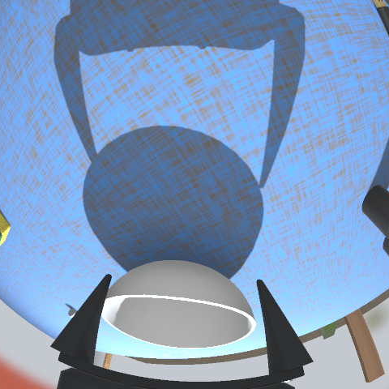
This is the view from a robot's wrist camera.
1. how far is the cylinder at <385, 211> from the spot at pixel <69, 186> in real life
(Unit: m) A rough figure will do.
0.26 metres
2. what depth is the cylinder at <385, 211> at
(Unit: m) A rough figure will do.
0.09 metres
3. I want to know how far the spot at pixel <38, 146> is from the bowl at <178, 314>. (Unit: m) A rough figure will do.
0.22 metres
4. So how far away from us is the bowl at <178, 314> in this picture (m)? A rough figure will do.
0.19 metres
